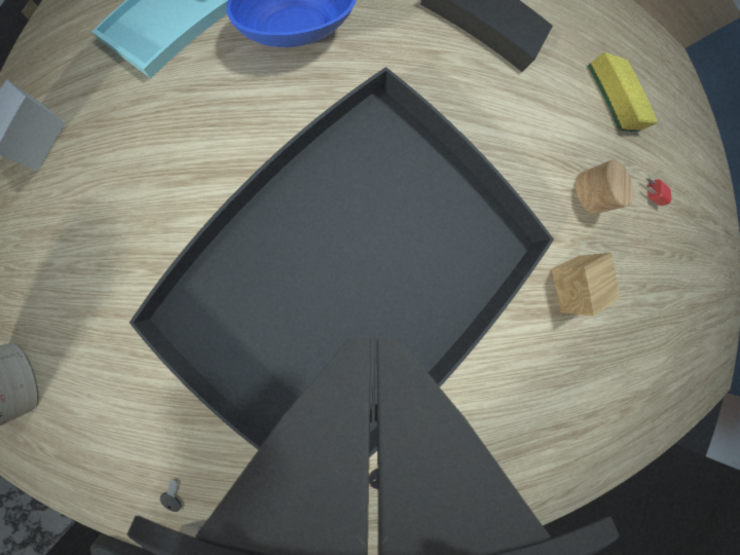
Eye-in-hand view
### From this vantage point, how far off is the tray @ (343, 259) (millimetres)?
It's roughly 201 mm from the lens.

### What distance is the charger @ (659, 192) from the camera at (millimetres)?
Around 239 mm.

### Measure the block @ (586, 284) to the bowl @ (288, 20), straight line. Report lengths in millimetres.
Roughly 332 mm.

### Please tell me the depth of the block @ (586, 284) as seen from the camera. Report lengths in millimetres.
It's about 192 mm away.

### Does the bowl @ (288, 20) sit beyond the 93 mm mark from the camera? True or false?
true

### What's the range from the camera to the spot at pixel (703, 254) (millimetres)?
Its depth is about 291 mm.

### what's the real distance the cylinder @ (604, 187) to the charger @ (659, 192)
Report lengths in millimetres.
154 mm

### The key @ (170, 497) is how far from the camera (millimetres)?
Its depth is about 176 mm.

